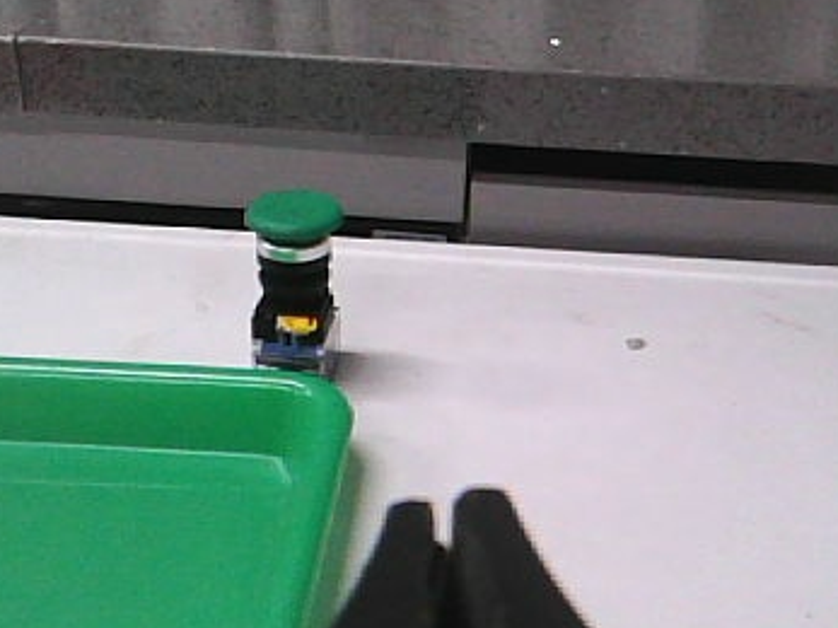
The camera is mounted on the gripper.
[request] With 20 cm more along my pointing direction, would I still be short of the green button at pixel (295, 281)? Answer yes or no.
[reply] Yes.
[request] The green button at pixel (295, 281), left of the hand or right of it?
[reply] Left.
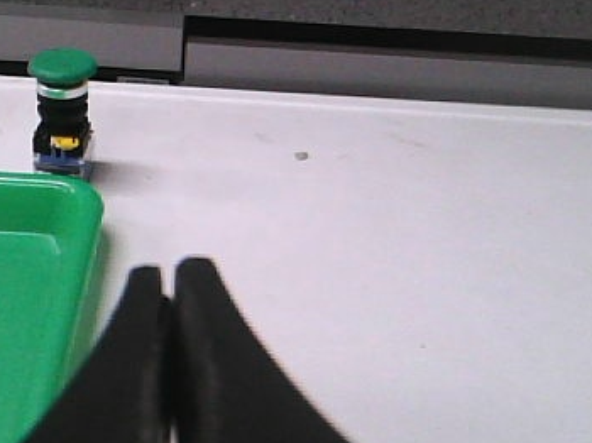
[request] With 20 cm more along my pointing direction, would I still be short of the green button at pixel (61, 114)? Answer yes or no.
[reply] Yes.
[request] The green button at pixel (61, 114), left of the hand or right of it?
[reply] Left.
